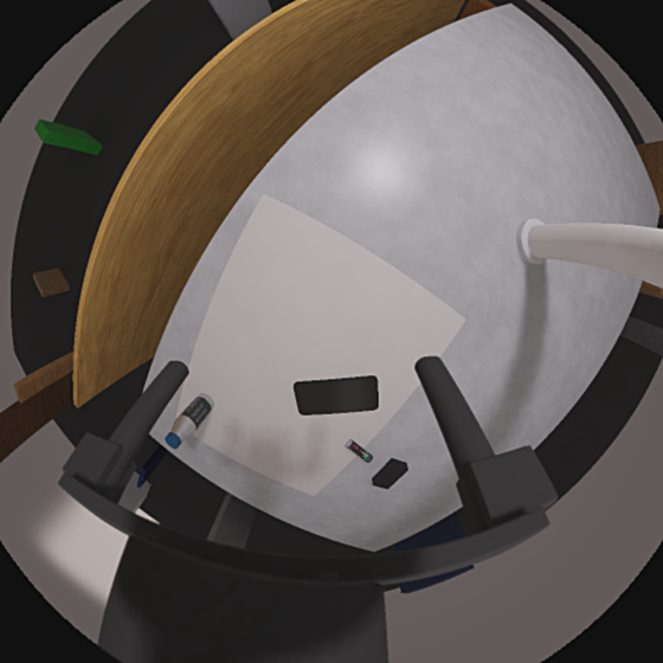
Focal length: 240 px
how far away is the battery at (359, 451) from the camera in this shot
Approx. 0.468 m.

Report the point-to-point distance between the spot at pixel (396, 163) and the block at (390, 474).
Approx. 0.622 m.

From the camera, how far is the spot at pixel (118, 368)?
Approx. 0.553 m.

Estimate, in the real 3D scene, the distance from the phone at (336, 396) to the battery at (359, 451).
Approx. 0.144 m.

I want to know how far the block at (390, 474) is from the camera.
Approx. 0.481 m.

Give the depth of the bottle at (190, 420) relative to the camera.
Approx. 0.384 m.

